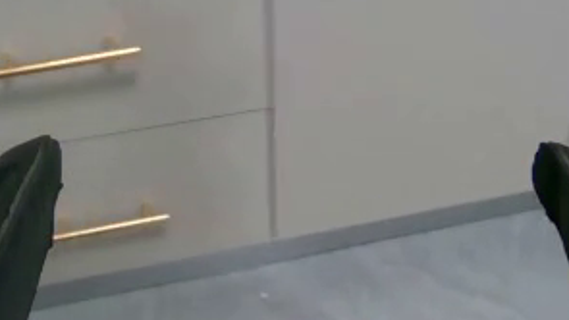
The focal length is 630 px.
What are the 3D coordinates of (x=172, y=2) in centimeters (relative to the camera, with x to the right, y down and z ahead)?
(-10.4, -14.5, 58.4)

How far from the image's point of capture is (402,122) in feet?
2.51

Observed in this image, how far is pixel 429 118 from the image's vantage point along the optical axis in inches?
30.42

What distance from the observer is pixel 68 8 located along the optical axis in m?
0.56

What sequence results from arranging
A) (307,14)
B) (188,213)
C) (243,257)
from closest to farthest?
(307,14)
(188,213)
(243,257)

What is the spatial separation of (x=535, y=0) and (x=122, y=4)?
44.1 centimetres

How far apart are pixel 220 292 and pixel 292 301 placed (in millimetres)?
100

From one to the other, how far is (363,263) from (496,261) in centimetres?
19.7

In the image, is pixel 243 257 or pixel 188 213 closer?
pixel 188 213

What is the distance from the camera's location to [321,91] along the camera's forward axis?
69.8cm

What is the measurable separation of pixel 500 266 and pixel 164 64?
585 millimetres

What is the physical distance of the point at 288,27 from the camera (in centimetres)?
63.5

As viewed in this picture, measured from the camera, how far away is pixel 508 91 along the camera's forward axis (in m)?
0.78

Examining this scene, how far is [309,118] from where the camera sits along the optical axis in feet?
2.35

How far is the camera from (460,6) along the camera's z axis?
680 mm

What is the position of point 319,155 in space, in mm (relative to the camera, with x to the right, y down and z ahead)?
(39, -6, 760)

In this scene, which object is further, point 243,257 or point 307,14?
point 243,257

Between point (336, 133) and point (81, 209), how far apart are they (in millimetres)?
305

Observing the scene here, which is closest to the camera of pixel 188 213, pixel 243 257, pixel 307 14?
pixel 307 14

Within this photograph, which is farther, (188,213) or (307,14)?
(188,213)

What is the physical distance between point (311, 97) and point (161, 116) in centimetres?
16.4

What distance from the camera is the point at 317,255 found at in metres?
0.93

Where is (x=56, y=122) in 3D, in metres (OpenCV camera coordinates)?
(-0.231, -0.038, 0.630)
